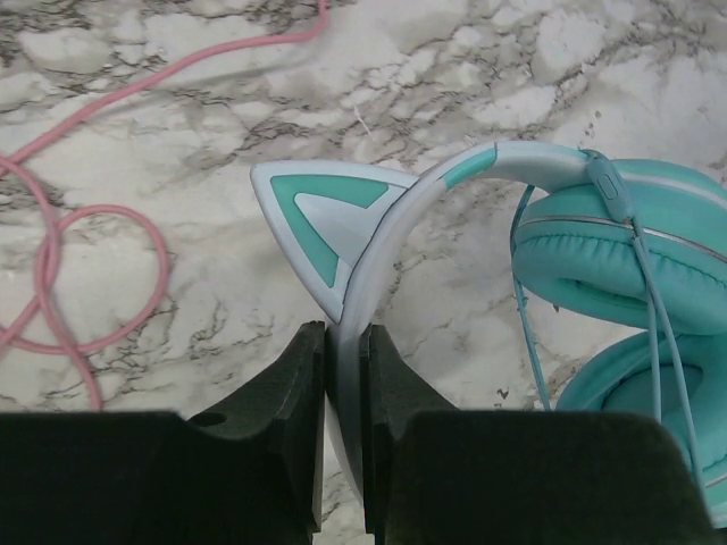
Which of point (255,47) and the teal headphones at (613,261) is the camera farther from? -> Point (255,47), by depth.
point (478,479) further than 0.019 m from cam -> Yes
